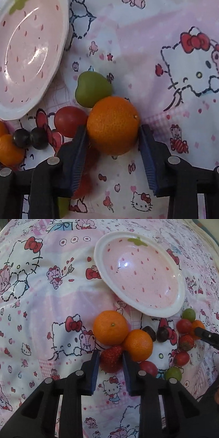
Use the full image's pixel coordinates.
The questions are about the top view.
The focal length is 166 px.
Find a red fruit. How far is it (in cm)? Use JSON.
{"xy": [70, 121], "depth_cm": 13.7}
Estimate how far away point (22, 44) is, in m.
0.216
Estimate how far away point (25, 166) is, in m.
0.179
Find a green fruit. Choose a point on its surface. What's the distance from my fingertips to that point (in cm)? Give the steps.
Where the fingertips would meet: pixel (114, 133), depth ≈ 12.9 cm
Green fruit: pixel (92, 89), depth ≈ 13.1 cm
Ahead = object depth − fingertip depth = 13.1 − 12.9 = 0.2 cm
Right of the fingertips ≈ -1.8 cm
Down from the fingertips ≈ -3.5 cm
Straight-line distance = √(ahead² + right² + down²) = √(0.2² + (-1.8)² + (-3.5)²) = 3.9 cm
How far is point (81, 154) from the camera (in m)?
0.089
